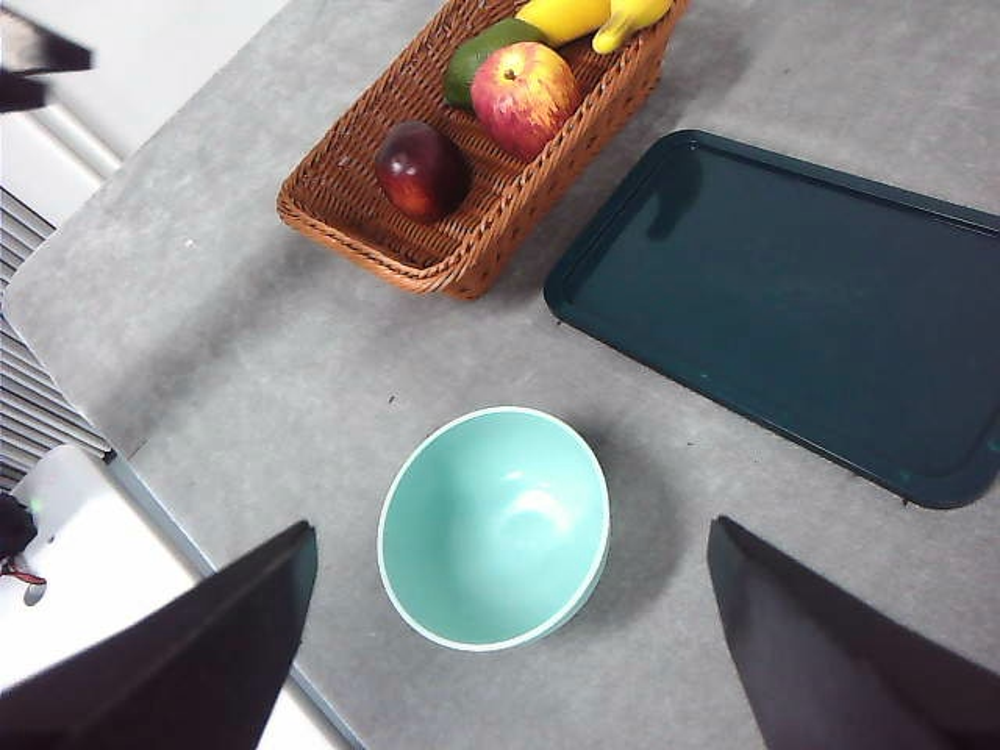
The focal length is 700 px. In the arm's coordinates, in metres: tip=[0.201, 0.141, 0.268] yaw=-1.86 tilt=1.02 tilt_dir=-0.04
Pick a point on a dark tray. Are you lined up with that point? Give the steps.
Dark tray: pixel (824, 300)
Where the gripper would land if it went straight down: (717, 735)
Gap right in the image: about 0.094 m
Gap up in the image: about 0.210 m
Image right, in the arm's axes = (cos(yaw), sin(yaw)) = (cos(-1.86), sin(-1.86)) = (-0.285, -0.958)
Image up, in the arm's axes = (-sin(yaw), cos(yaw)) = (0.958, -0.285)
Move = gap right * image right + gap up * image up = 0.094 * (-0.285, -0.958) + 0.210 * (0.958, -0.285) = (0.174, -0.150) m
Goal = tip + move = (0.201, 0.141) + (0.174, -0.150) = (0.375, -0.009) m
Distance to move = sqrt(0.174^2 + (-0.150)^2) = 0.230 m
Lined up (within 0.02 m)? 0.230 >= 0.02, so no
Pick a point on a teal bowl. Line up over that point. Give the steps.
Teal bowl: pixel (494, 524)
Where the gripper would land if it went straight down: (717, 735)
Gap right in the image: about -0.102 m
Gap up in the image: about 0.106 m
Image right, in the arm's axes = (cos(yaw), sin(yaw)) = (cos(-1.86), sin(-1.86)) = (-0.285, -0.958)
Image up, in the arm's axes = (-sin(yaw), cos(yaw)) = (0.958, -0.285)
Move = gap right * image right + gap up * image up = -0.102 * (-0.285, -0.958) + 0.106 * (0.958, -0.285) = (0.131, 0.068) m
Goal = tip + move = (0.201, 0.141) + (0.131, 0.068) = (0.332, 0.209) m
Distance to move = sqrt(0.131^2 + 0.068^2) = 0.148 m
Already lined up (within 0.02 m)? 0.148 >= 0.02, so no
